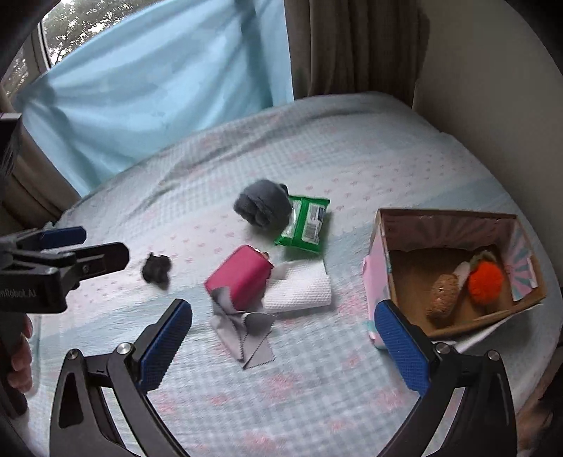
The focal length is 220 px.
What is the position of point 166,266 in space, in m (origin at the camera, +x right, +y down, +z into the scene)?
(-0.219, 0.051, 0.369)

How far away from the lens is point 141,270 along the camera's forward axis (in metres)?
0.356

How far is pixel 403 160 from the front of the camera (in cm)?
44.5

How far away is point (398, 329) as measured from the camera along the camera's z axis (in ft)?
0.272

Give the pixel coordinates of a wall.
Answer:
(492, 88)

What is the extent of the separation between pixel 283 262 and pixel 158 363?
0.281m

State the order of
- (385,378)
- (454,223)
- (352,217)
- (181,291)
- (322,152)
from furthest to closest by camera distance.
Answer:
(322,152) → (352,217) → (181,291) → (454,223) → (385,378)

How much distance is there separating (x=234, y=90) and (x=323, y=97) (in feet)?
1.324

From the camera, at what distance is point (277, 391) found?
24.1cm

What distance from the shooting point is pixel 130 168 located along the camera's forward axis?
620 millimetres

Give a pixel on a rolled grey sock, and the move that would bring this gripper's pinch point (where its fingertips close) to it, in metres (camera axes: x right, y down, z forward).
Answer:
[262,207], offset (-0.032, -0.090, 0.217)

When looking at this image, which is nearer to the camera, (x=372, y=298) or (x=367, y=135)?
(x=372, y=298)

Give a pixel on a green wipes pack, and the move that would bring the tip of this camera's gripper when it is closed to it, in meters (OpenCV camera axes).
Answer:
(306, 225), offset (0.040, -0.061, 0.219)

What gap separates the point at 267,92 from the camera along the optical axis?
2.595 feet

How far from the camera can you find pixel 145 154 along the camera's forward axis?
801mm

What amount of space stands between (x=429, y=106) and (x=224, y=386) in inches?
44.54

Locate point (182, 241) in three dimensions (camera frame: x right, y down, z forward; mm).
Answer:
(-201, 2, 406)

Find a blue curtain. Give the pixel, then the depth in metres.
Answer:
(158, 81), 0.577 metres

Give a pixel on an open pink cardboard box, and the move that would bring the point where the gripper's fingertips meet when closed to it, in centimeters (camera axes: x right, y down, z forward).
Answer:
(376, 270), offset (12.4, 0.3, 13.3)

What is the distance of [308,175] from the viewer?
0.457 meters

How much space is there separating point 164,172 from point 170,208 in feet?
0.495

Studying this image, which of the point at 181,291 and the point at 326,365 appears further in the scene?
the point at 181,291

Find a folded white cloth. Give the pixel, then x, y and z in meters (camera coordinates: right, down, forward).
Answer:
(301,291), at (0.028, 0.073, 0.300)
